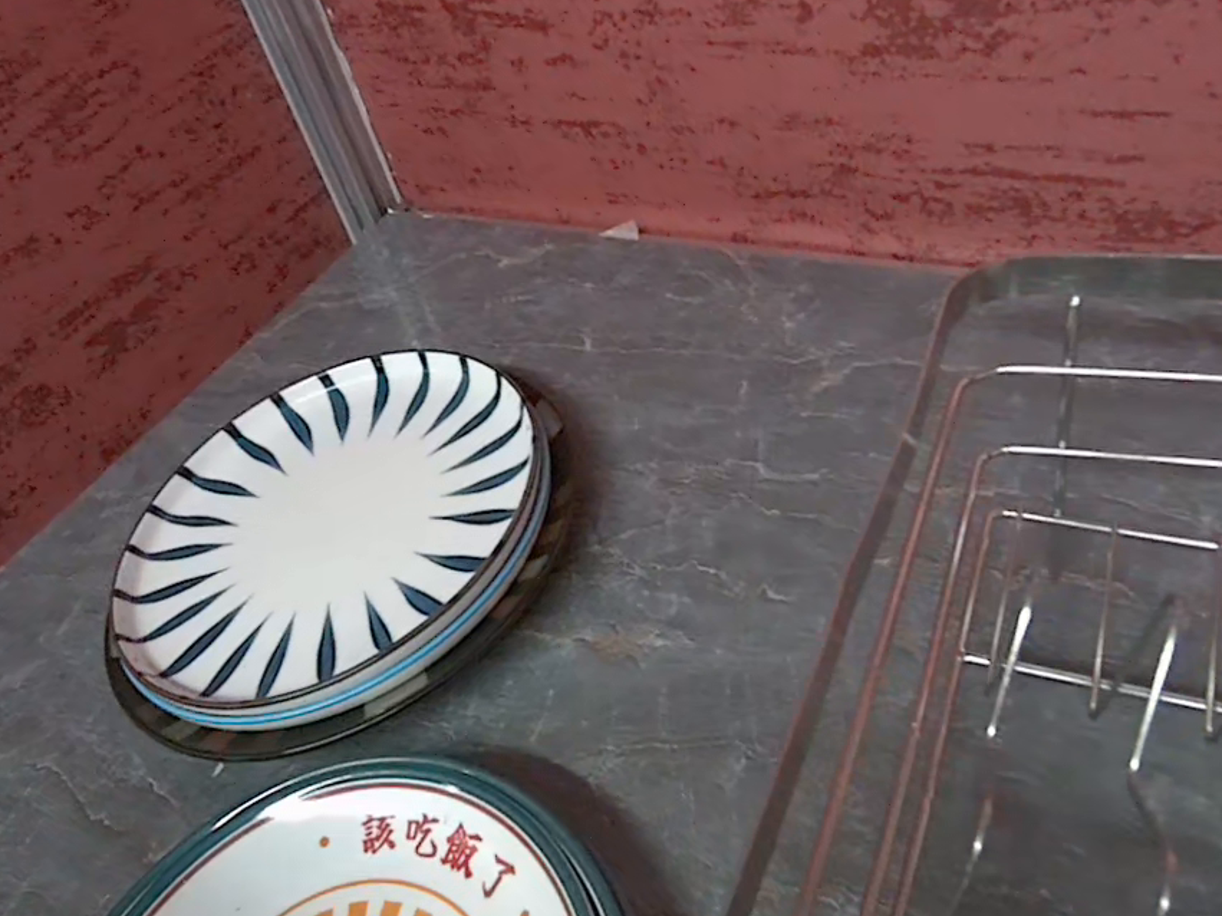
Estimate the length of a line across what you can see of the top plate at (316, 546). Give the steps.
Physical span ≈ 20.1 cm
Opposite edges: (123, 659), (530, 417)
Span in the image = √((530 - 123)² + (659 - 417)²) = 474 px
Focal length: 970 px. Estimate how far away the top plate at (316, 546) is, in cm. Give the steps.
Depth = focal length × physical span / span in the image = 970 × 20.1 / 474 = 41.1 cm
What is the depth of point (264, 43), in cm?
65.9
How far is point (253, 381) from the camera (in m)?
0.602
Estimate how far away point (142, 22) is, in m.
0.593
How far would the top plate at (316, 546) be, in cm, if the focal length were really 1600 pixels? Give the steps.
Depth = focal length × physical span / span in the image = 1600 × 20.1 / 474 = 67.8 cm
